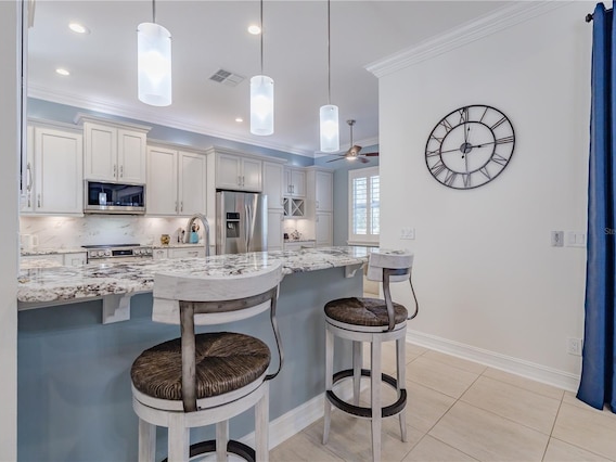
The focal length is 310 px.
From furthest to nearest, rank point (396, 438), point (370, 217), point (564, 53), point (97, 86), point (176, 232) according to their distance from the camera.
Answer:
point (370, 217), point (176, 232), point (97, 86), point (564, 53), point (396, 438)

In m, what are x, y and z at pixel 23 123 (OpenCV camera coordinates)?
(-1.20, -0.46, 1.26)

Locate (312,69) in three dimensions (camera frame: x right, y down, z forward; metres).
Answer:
(0.05, -1.78, 3.43)

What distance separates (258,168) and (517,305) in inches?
164

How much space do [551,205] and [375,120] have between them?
321 cm

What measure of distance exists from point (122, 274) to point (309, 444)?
1.38 metres

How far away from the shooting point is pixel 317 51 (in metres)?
3.07

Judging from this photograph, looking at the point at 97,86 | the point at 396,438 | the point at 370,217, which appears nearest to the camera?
the point at 396,438

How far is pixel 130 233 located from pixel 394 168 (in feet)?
12.2

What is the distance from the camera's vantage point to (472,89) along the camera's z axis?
9.12 ft

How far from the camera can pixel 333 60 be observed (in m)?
3.23

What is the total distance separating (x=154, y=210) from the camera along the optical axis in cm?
434

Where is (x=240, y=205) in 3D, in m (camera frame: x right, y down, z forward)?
(-1.11, -0.41, 4.97)

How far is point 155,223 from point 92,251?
1075 mm

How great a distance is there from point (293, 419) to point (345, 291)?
0.84 meters

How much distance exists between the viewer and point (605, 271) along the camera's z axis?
2.06m

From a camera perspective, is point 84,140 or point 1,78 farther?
point 84,140

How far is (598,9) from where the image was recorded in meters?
2.09

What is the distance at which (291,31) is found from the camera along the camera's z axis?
2754 millimetres

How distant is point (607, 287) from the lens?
206cm

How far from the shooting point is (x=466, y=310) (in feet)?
9.25

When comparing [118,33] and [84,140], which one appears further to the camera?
[84,140]

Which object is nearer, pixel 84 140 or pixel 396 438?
pixel 396 438
